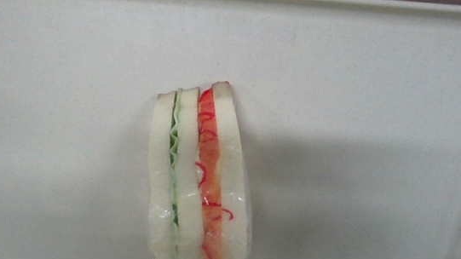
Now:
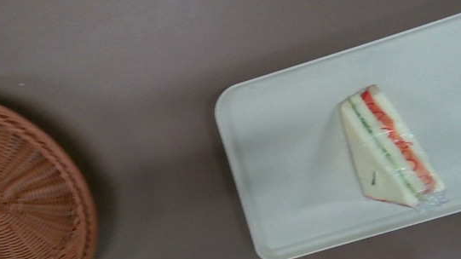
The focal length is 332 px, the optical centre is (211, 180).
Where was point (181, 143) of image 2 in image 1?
out of view
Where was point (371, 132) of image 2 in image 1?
[172, 166]
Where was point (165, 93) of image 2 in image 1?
out of view
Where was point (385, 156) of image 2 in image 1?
[170, 222]
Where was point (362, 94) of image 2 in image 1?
[201, 93]
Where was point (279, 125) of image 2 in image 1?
[40, 94]
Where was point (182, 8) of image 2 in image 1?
out of view
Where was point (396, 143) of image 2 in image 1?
[204, 202]
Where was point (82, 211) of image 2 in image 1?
out of view
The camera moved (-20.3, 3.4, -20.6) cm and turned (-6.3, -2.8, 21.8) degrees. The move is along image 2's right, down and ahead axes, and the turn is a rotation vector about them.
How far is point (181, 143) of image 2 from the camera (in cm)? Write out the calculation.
Same point in image 1: out of view, so can't triangulate
Estimated depth ≈ 42.2 cm
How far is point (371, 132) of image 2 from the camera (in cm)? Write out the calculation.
Same point in image 1: (172, 166)
Lens distortion: small
With the camera's turn undone = (172, 166) rotated by (6.3, 2.8, -21.8) degrees = (178, 143)
Parallax in x = 178 − 371 = -193 px
Pixels from centre = 178 − 211 = -33 px
Depth = (focal length × move right − pixels from centre × move ahead) ÷ parallax = (332 × (-20.3) − (-33) × (-20.6)) ÷ (-193) = (-6739.6 − 679.8) ÷ (-193) = -7419.4 ÷ (-193) = 38.4 cm
